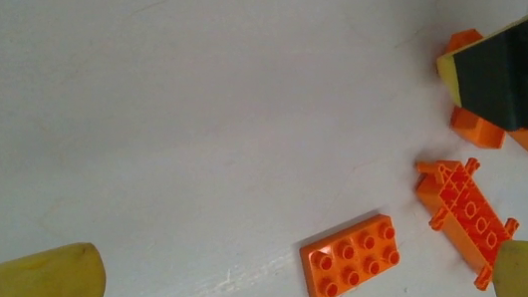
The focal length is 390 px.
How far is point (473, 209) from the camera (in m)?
0.267
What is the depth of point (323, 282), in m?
0.220
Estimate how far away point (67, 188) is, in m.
0.170
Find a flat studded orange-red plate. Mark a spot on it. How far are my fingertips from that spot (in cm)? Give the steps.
Where the fingertips would meet: pixel (297, 262), depth ≈ 9.4 cm
Flat studded orange-red plate: pixel (351, 257), depth ≈ 22.5 cm
Ahead = object depth − fingertip depth = 22.5 − 9.4 = 13.1 cm
Right of the fingertips ≈ 3.3 cm
Down from the fingertips ≈ 4.6 cm
Distance = √(ahead² + right² + down²) = √(13.1² + 3.3² + 4.6²) = 14.3 cm
